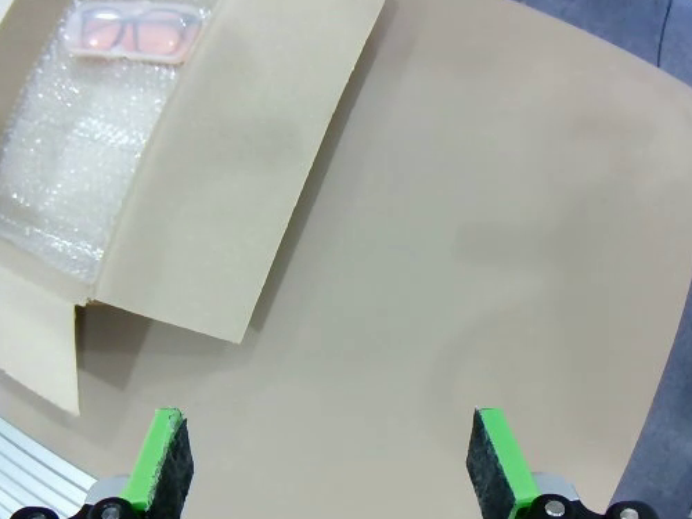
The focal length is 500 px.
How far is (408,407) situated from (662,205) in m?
0.308

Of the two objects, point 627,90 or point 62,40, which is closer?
point 627,90

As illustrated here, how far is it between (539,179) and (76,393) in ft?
1.459

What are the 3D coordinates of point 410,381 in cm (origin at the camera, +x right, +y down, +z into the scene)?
(5.5, 10.4, 41.8)

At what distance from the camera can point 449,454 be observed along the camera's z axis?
41.0 centimetres

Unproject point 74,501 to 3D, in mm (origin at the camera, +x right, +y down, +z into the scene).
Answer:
(-391, 334, 578)

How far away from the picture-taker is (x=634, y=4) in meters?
1.310

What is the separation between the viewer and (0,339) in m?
0.378

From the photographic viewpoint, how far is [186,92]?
1.167 ft

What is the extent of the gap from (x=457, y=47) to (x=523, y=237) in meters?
0.190

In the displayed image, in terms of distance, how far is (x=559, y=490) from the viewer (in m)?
0.096

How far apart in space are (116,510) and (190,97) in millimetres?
329

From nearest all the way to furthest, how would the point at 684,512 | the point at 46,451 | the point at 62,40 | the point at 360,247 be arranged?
the point at 360,247, the point at 62,40, the point at 46,451, the point at 684,512

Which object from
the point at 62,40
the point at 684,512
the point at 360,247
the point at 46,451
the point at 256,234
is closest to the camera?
the point at 256,234

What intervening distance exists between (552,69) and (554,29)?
0.048 m

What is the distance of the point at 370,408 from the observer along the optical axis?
0.418m

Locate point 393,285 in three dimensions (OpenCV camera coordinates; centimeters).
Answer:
(4.1, 2.2, 42.5)

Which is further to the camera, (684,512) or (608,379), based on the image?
(684,512)

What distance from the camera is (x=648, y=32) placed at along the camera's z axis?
1296 mm

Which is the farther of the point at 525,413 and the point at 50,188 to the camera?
the point at 50,188

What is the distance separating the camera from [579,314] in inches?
16.15

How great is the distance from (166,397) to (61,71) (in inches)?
14.58

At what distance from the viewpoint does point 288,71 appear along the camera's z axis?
15.24 inches
